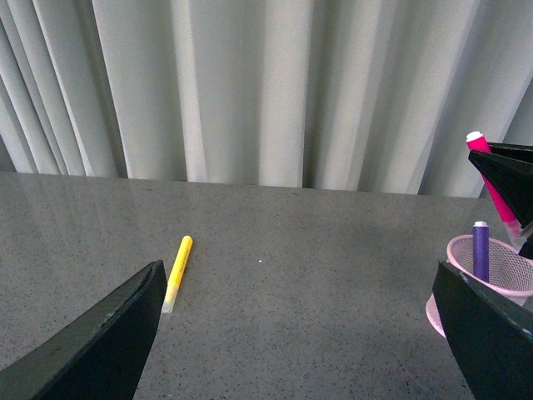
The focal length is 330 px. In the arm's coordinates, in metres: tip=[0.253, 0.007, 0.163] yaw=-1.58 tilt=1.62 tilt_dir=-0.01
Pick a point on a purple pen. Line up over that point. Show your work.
Purple pen: at (480, 232)
Where the gripper would land: below the picture
Gap right in the picture ~ 0.234 m
Gap up in the picture ~ 0.232 m
Picture right, in the arm's axes = (cos(yaw), sin(yaw)) = (cos(-1.58), sin(-1.58)) = (-0.009, -1.000)
Picture up, in the arm's axes = (-sin(yaw), cos(yaw)) = (1.000, -0.009)
Move = gap right * picture right + gap up * picture up = 0.234 * (-0.009, -1.000) + 0.232 * (1.000, -0.009) = (0.230, -0.236) m
Target = tip + move = (0.253, 0.007) + (0.230, -0.236) = (0.483, -0.229) m
Length of the move = sqrt(0.230**2 + (-0.236)**2) = 0.330 m
Lined up before moving (within 0.02 m)? 0.330 >= 0.02, so no
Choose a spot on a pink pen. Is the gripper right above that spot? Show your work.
Pink pen: at (476, 142)
Where the gripper would land: below the picture
Gap right in the picture ~ 0.173 m
Gap up in the picture ~ 0.197 m
Picture right, in the arm's axes = (cos(yaw), sin(yaw)) = (cos(-1.58), sin(-1.58)) = (-0.009, -1.000)
Picture up, in the arm's axes = (-sin(yaw), cos(yaw)) = (1.000, -0.009)
Move = gap right * picture right + gap up * picture up = 0.173 * (-0.009, -1.000) + 0.197 * (1.000, -0.009) = (0.195, -0.175) m
Target = tip + move = (0.253, 0.007) + (0.195, -0.175) = (0.448, -0.168) m
Length of the move = sqrt(0.195**2 + (-0.175)**2) = 0.262 m
Lined up (within 0.02 m)? 0.262 >= 0.02, so no
